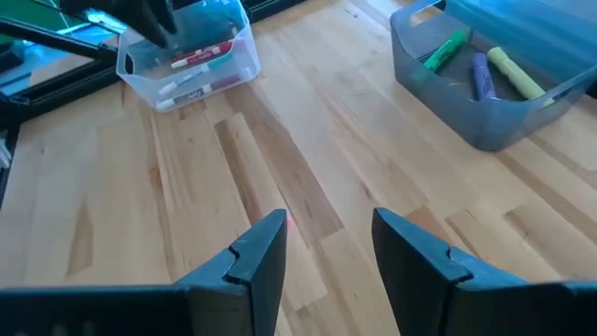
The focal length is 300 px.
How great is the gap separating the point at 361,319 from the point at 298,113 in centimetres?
26.3

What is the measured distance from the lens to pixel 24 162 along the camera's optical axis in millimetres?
466

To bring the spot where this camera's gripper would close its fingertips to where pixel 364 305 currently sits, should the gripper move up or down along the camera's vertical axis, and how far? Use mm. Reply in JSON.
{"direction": "down", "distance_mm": 100}

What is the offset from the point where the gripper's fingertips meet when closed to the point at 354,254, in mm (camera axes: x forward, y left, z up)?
(182, -38, -63)

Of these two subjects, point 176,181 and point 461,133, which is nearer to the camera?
point 461,133

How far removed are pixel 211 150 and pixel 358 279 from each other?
0.25m

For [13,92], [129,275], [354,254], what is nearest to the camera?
[354,254]

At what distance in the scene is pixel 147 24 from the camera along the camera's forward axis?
35.5 centimetres

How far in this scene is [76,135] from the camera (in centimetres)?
48.0

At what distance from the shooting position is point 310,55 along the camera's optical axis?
0.48 meters

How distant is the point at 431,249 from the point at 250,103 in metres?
0.41

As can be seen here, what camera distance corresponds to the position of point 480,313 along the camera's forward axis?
0.169ft

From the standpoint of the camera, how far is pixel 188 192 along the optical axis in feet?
1.22

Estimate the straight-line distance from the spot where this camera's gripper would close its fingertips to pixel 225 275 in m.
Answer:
0.06

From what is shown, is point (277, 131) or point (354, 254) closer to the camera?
point (354, 254)

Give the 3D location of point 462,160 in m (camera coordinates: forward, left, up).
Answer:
(0.327, -0.171, 0.010)

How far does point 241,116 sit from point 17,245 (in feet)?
1.06

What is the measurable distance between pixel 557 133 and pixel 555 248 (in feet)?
0.45

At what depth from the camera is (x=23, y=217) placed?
1.316 feet

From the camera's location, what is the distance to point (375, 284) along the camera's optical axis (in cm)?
27.3

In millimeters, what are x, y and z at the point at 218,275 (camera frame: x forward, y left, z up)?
(61, 17, -21)

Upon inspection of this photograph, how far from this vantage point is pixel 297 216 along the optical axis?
327 mm

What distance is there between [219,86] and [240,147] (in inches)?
5.11

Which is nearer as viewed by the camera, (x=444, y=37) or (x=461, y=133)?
(x=461, y=133)

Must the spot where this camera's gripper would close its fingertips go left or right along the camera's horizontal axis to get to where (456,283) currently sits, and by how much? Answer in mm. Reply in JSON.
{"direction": "right", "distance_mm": 19}

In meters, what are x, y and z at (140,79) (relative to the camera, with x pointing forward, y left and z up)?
(0.414, 0.224, 0.123)

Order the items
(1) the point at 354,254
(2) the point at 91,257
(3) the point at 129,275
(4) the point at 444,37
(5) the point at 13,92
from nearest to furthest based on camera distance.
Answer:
1. (1) the point at 354,254
2. (3) the point at 129,275
3. (2) the point at 91,257
4. (4) the point at 444,37
5. (5) the point at 13,92
